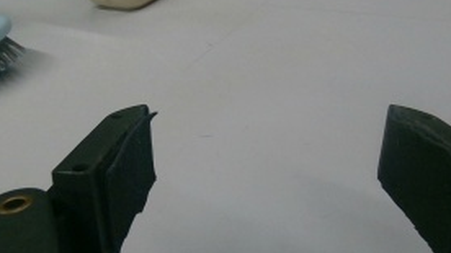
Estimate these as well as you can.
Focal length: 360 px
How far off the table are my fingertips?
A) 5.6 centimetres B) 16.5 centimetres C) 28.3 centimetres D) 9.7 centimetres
A
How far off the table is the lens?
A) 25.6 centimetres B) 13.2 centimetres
B
